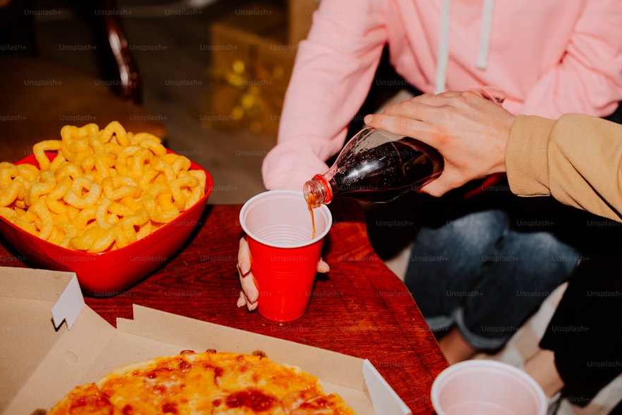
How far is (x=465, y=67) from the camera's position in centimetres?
133

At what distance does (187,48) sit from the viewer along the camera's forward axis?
139 inches

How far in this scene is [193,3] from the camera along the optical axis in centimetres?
402

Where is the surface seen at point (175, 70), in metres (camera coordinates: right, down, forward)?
(-0.75, -0.76, 3.30)

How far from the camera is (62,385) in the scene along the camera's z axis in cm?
82

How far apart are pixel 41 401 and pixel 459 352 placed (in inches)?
42.5

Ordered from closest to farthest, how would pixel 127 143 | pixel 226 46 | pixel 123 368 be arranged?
1. pixel 123 368
2. pixel 127 143
3. pixel 226 46

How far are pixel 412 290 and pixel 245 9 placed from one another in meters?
1.93

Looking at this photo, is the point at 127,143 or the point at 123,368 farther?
the point at 127,143

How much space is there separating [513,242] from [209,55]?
99.3 inches

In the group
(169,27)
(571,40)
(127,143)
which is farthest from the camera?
(169,27)

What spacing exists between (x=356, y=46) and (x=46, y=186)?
0.70 m

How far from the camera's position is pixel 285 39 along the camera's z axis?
2726mm

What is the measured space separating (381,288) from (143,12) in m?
3.42

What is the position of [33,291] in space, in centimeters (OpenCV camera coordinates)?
(-42, 13, 90)

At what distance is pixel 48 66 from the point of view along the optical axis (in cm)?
175

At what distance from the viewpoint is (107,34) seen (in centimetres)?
171

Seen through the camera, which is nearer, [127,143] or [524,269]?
[127,143]

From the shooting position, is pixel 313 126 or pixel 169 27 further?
pixel 169 27

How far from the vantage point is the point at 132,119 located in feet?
5.22

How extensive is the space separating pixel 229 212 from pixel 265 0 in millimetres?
3124

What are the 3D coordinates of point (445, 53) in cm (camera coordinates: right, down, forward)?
(30, -34, 131)

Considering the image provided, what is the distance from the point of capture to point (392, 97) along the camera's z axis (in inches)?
62.1
